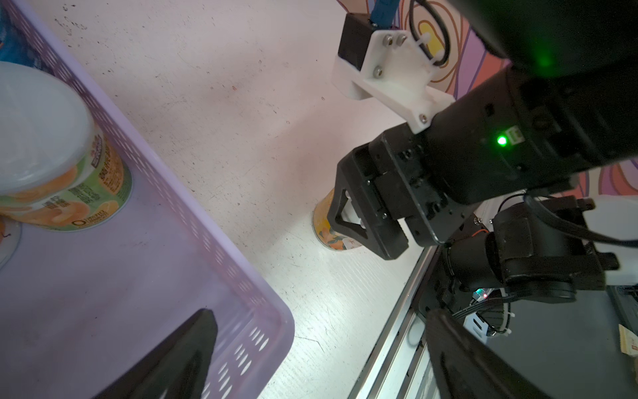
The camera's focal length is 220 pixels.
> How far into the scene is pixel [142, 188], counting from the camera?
20.6cm
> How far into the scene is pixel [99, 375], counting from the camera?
15.7cm
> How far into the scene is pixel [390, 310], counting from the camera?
26.2cm
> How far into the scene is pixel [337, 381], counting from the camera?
21.5cm
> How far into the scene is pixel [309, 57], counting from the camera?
35.7cm
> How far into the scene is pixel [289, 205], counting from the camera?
25.7cm
